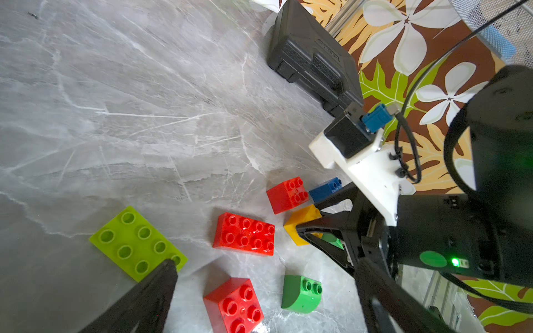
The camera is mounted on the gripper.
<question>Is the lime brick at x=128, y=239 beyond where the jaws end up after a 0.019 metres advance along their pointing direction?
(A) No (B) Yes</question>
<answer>(B) Yes</answer>
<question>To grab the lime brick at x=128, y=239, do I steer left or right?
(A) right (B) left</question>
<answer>(B) left</answer>
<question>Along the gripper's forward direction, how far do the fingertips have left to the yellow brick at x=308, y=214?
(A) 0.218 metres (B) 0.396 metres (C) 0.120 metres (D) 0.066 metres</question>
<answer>(C) 0.120 metres</answer>
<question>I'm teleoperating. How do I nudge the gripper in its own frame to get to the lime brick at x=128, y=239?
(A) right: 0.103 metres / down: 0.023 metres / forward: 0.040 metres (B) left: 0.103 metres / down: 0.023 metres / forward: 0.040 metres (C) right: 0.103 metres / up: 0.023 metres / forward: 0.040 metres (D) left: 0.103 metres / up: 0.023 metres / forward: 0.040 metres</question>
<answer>(B) left: 0.103 metres / down: 0.023 metres / forward: 0.040 metres</answer>
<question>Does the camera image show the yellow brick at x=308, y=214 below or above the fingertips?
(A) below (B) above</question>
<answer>(B) above</answer>
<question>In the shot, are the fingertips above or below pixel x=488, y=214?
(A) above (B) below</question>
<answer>(B) below</answer>
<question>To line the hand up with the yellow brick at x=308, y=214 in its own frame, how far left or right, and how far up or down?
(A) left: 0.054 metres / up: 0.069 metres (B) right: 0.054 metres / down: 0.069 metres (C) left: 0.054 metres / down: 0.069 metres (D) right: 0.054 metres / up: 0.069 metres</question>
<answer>(B) right: 0.054 metres / down: 0.069 metres</answer>
